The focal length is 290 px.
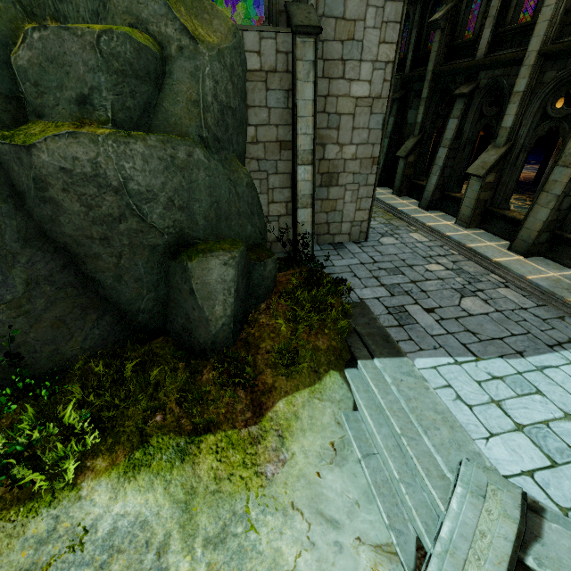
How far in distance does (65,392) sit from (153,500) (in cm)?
229

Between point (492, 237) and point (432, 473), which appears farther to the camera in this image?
point (492, 237)

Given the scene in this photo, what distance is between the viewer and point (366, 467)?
4375mm

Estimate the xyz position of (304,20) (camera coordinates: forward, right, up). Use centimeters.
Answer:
(669, 45, 620)

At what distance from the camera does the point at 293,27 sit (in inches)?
259

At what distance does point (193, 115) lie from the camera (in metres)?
5.08

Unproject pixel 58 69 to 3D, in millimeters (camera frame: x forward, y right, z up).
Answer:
(4246, -3377, 3218)

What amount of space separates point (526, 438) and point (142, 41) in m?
8.41

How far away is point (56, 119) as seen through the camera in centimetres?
448

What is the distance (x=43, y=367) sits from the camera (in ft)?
15.4

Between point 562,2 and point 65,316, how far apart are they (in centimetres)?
1450

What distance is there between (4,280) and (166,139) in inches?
129

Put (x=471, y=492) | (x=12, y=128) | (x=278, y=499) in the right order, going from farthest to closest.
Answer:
(x=12, y=128) > (x=278, y=499) > (x=471, y=492)

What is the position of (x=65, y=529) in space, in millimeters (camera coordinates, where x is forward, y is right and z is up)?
(3516, -2708, -3005)

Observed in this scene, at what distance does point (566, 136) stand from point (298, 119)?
7877 mm

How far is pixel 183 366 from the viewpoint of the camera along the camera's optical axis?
571 centimetres

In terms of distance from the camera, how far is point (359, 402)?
512 centimetres

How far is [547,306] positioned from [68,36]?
11.0 m

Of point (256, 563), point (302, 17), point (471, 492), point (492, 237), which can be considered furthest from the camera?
point (492, 237)

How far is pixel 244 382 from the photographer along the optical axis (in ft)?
17.5

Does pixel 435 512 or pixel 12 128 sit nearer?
pixel 435 512

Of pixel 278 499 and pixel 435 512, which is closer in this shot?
pixel 435 512

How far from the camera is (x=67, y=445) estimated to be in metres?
4.15
